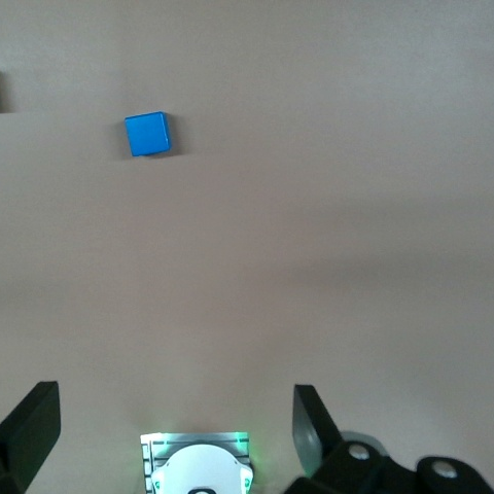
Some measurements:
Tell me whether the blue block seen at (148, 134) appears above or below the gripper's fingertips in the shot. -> The blue block seen at (148, 134) appears above the gripper's fingertips in the shot.
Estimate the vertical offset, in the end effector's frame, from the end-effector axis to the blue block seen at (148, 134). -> Move the gripper 166 mm up.
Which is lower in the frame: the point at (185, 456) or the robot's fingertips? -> The point at (185, 456) is lower in the frame.
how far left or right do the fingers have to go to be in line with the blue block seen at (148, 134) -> Best guess: 62 mm left.
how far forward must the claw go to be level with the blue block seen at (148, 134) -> Still 377 mm.
